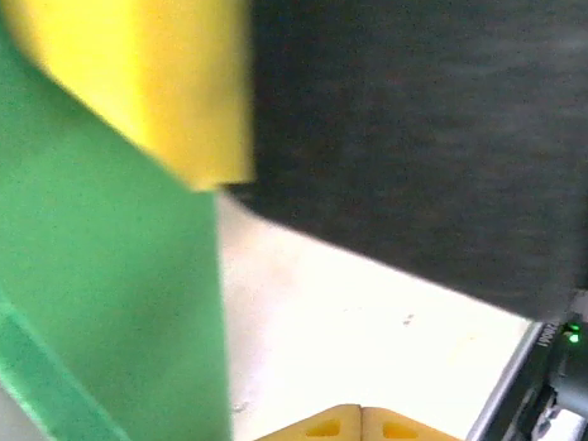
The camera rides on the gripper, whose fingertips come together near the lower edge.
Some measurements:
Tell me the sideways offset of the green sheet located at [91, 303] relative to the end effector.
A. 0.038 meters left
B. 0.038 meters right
A
